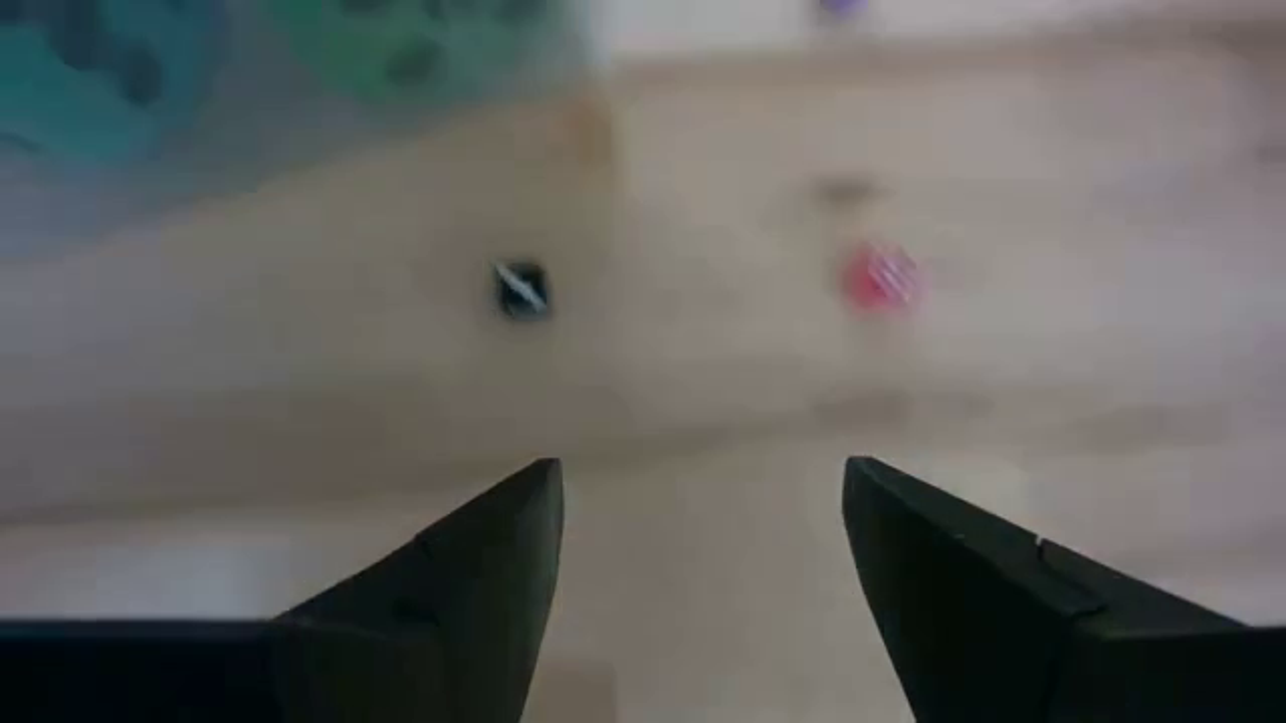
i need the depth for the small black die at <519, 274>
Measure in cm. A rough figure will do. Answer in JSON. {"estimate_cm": 19}
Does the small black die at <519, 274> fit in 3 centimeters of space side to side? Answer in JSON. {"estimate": true}
